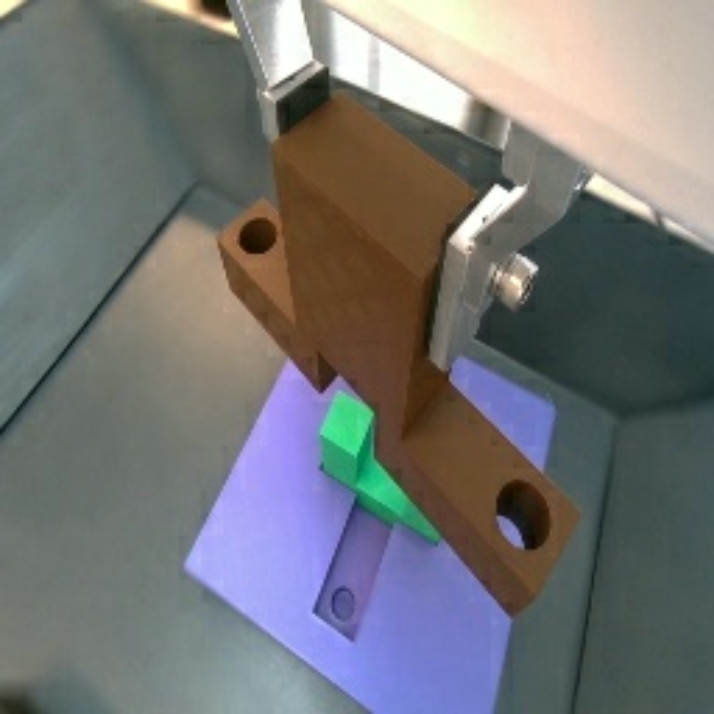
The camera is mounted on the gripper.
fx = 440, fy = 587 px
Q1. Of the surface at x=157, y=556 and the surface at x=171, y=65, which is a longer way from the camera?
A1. the surface at x=171, y=65

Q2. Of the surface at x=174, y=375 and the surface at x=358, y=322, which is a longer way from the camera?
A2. the surface at x=174, y=375

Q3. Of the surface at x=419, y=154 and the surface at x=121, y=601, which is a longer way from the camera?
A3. the surface at x=121, y=601

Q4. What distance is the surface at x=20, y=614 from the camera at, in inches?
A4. 14.1 inches

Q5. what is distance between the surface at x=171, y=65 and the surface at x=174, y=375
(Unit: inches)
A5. 10.4 inches

